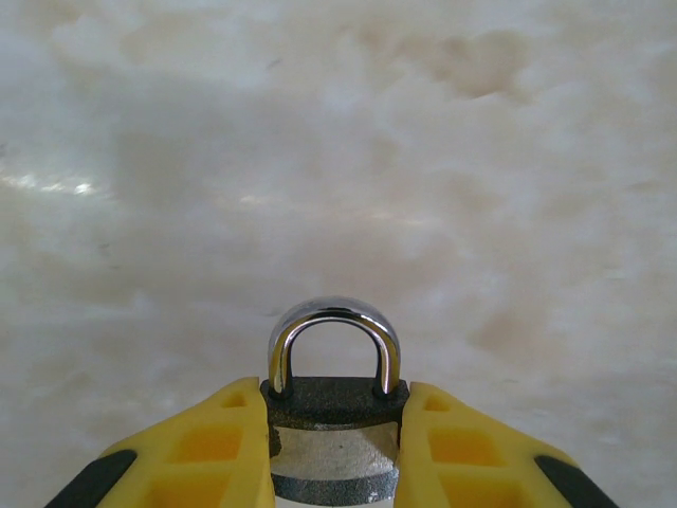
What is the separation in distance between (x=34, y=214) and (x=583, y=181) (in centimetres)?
21.8

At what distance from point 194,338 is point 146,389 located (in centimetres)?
2.3

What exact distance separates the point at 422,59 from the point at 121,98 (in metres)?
0.104

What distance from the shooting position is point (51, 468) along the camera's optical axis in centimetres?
13.2

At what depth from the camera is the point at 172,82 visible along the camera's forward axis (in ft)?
0.411

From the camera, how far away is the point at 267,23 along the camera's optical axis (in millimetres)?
132

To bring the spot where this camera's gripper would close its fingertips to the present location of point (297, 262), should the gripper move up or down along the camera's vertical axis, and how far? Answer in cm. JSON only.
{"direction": "up", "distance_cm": 3.2}

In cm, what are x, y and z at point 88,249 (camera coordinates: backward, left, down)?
(-12.5, 7.4, -0.3)

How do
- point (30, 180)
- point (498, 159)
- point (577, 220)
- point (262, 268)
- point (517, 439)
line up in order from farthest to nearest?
point (577, 220) > point (498, 159) > point (262, 268) > point (30, 180) > point (517, 439)

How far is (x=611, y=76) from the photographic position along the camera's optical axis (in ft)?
0.619

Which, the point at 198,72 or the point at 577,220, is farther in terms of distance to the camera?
the point at 577,220

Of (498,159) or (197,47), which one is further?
(498,159)

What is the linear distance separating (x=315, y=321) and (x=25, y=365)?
101 millimetres

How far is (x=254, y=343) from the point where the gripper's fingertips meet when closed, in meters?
0.062

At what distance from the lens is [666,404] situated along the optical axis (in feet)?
0.823

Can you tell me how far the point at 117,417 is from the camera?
0.447 ft

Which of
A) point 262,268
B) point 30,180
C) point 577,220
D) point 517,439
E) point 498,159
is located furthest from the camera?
point 577,220

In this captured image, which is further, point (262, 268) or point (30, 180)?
point (262, 268)

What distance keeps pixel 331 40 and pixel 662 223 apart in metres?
0.202

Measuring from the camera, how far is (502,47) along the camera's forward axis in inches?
6.50

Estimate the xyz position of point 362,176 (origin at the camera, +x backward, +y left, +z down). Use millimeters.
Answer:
(-153, -11, -30)

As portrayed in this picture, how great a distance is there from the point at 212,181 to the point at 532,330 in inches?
6.33

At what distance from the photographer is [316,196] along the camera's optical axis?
148 millimetres

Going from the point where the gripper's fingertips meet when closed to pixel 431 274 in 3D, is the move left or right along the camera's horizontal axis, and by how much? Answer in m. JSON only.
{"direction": "right", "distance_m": 0.040}

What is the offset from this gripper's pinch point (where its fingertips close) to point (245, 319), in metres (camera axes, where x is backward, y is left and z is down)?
(-0.053, 0.031, -0.013)

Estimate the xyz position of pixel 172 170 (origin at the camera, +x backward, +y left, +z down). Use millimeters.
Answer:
(-130, 50, -27)

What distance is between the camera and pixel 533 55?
0.171m
